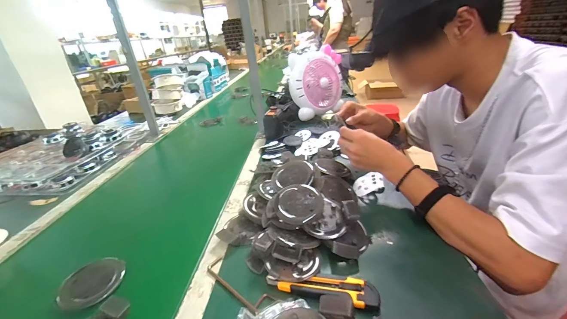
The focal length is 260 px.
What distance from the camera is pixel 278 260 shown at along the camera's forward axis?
40.5 centimetres

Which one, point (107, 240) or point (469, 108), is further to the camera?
point (107, 240)

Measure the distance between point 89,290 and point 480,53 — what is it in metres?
0.773

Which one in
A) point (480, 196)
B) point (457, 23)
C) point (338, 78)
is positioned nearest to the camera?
point (457, 23)

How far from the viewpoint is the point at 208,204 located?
1.088 metres

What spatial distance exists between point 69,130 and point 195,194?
0.535 m

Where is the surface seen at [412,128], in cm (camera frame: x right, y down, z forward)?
(40.8, -9.7, 82.9)

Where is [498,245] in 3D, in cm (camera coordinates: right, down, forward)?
(30.6, 12.3, 37.4)

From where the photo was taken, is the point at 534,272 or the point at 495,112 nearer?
the point at 534,272

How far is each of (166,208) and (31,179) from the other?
40.0 cm

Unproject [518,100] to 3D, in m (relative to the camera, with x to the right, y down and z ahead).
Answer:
(0.381, -0.095, 0.425)

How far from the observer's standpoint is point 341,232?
0.445 m

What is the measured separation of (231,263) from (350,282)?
195 millimetres

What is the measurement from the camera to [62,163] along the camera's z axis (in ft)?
2.577

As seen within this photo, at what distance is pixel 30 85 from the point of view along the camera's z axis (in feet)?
6.805

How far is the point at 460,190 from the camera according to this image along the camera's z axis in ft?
2.169

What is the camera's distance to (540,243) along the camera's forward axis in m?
0.350

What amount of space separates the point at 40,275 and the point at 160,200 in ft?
1.297

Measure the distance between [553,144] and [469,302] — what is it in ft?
0.802

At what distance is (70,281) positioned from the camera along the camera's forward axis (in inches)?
16.26

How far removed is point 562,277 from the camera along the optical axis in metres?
0.498

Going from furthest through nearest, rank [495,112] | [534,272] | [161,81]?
[161,81] > [495,112] > [534,272]

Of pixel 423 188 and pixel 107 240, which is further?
pixel 107 240
